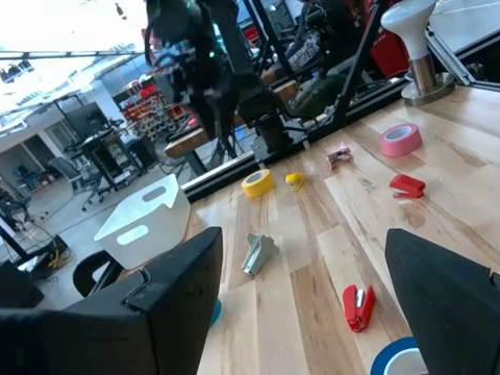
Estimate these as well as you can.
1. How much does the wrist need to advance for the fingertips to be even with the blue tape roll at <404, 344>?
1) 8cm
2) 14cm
1
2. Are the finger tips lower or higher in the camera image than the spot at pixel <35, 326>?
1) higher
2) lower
1
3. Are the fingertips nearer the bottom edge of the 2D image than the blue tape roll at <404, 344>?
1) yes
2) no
2
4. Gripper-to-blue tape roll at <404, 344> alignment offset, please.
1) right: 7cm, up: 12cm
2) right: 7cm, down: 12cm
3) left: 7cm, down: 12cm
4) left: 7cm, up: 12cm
2
